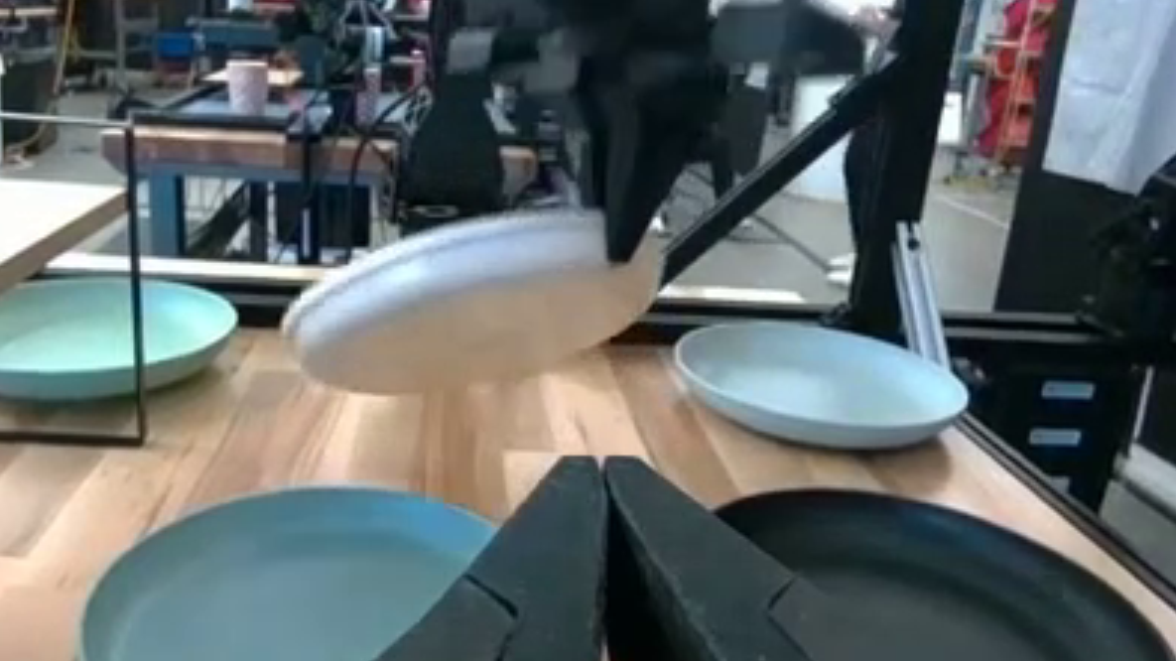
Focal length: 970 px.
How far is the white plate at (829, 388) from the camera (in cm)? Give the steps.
Physical size ≈ 19.2 cm
Edges: (677, 364), (962, 408)
Size in pixels = √((962 − 677)² + (408 − 364)²) = 288 px
Depth = focal length × physical size ÷ size in pixels = 970 × 19.2 ÷ 288 = 64.7 cm
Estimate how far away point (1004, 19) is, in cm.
418.5
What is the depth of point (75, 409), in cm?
58.7
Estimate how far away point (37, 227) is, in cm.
41.0
